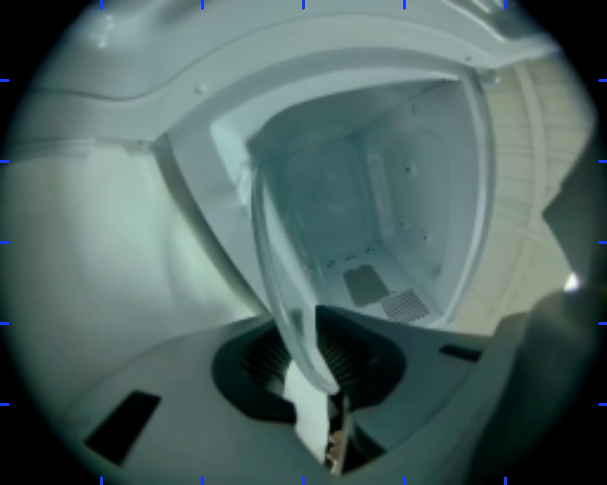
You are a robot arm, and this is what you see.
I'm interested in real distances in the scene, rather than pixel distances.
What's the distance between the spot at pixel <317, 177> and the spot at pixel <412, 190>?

approximately 19.1 cm

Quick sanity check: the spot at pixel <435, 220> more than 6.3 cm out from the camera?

yes

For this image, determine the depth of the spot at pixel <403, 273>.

approximately 26.3 cm

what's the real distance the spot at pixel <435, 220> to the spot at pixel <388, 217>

approximately 14.1 cm

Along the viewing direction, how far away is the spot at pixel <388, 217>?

approximately 29.7 cm

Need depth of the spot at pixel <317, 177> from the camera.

approximately 30.1 cm

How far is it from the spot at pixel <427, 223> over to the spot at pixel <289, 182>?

approximately 26.9 cm

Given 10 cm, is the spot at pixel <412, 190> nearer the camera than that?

no

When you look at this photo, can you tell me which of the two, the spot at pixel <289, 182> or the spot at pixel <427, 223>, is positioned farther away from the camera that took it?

the spot at pixel <289, 182>

